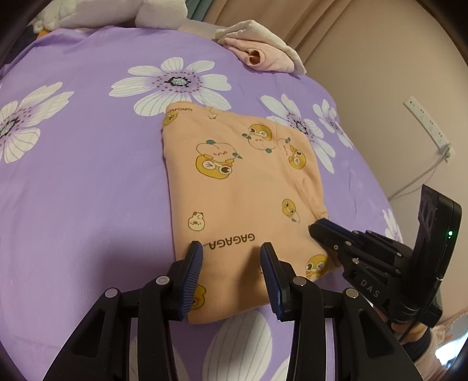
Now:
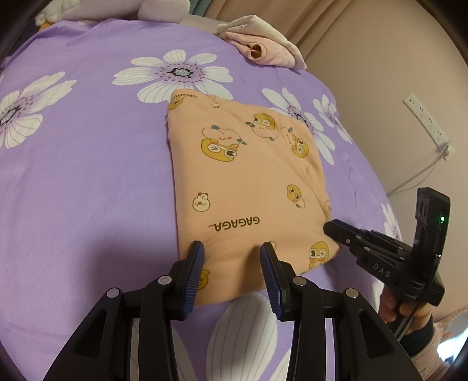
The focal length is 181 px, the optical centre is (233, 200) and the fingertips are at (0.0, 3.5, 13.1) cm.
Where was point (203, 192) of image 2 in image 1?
[198, 211]
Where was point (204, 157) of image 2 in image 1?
[199, 175]
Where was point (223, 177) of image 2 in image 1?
[217, 196]
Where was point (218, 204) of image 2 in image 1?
[213, 223]
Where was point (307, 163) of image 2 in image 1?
[304, 175]
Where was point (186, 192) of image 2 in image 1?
[181, 212]
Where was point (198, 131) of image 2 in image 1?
[193, 148]
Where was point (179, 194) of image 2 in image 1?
[175, 213]
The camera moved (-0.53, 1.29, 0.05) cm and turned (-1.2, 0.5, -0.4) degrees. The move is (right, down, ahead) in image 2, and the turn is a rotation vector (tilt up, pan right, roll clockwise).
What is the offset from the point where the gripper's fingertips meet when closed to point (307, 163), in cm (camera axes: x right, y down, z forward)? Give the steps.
In image 1: (304, 175)
Lens distortion: small
With the camera's turn undone = (304, 175) rotated by (1.2, -0.5, 0.4) degrees = (303, 172)
Shift in y = 172 - 163 = 9 px, too small to triangulate
Estimated depth ~ 21.7 cm
Right of the camera ~ 9.7 cm
Down from the camera ~ -4.8 cm
Offset = (right, down, depth) - fingertips = (9.7, -4.8, 21.7) - (0.0, 3.5, 13.1) = (9.7, -8.3, 8.6) cm
Between the fingers? no
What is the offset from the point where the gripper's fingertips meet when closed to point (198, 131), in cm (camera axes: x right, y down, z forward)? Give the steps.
In image 1: (193, 148)
Lens distortion: too large to triangulate
Estimated depth ~ 15.9 cm
Right of the camera ~ -3.2 cm
Down from the camera ~ -6.5 cm
Offset = (right, down, depth) - fingertips = (-3.2, -6.5, 15.9) - (0.0, 3.5, 13.1) = (-3.2, -10.0, 2.8) cm
Between the fingers? no
